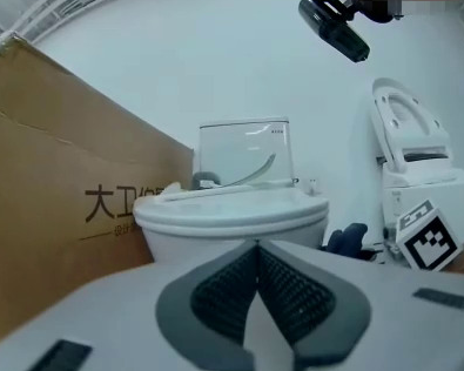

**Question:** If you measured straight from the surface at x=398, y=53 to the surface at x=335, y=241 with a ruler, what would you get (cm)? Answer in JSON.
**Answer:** {"answer_cm": 145.6}

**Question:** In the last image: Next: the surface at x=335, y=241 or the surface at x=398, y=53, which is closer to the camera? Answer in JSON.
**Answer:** {"answer": "surface at x=335, y=241"}

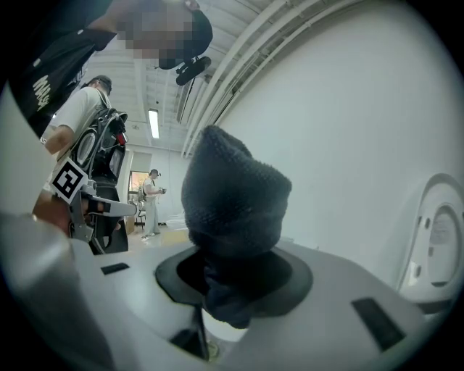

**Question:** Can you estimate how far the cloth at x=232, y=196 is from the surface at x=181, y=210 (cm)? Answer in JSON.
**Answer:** {"answer_cm": 403.7}

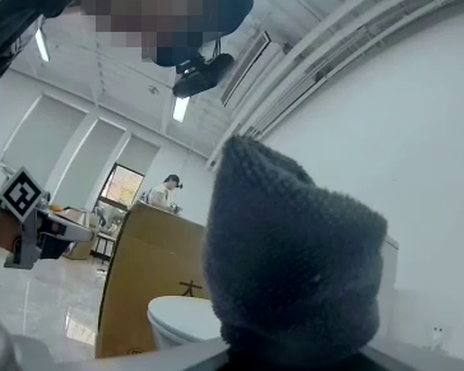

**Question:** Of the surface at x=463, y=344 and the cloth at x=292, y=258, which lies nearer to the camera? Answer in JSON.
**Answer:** {"answer": "cloth at x=292, y=258"}

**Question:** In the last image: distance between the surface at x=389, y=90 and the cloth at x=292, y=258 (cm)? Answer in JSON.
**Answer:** {"answer_cm": 141.9}

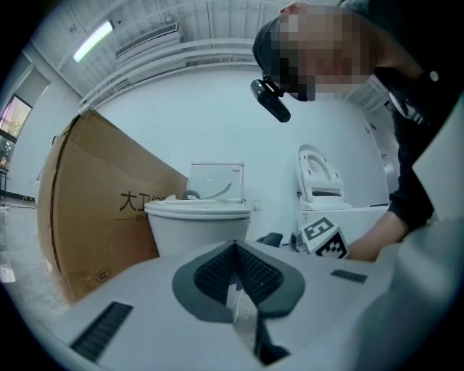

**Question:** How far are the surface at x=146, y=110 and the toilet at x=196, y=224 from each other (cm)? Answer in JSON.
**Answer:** {"answer_cm": 176.5}

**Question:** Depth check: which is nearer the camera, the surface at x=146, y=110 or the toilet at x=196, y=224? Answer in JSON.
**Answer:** {"answer": "toilet at x=196, y=224"}

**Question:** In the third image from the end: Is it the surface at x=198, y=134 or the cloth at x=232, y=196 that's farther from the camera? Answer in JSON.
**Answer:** {"answer": "surface at x=198, y=134"}

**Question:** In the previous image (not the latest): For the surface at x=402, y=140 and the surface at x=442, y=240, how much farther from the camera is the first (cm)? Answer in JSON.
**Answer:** {"answer_cm": 33.8}

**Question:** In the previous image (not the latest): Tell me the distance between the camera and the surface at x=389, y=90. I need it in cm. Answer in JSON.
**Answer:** {"answer_cm": 93.0}

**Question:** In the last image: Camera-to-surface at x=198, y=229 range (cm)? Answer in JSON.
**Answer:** {"answer_cm": 21.4}

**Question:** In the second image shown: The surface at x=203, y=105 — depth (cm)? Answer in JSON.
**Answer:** {"answer_cm": 156.9}

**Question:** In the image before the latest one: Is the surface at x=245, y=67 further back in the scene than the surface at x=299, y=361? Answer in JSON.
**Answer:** {"answer": true}

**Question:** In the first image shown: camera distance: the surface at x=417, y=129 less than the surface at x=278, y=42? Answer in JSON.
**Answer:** {"answer": true}

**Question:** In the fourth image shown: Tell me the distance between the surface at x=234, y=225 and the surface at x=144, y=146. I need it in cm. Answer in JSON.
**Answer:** {"answer_cm": 132.8}

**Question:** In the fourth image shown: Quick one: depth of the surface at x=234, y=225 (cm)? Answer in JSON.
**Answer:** {"answer_cm": 25.2}

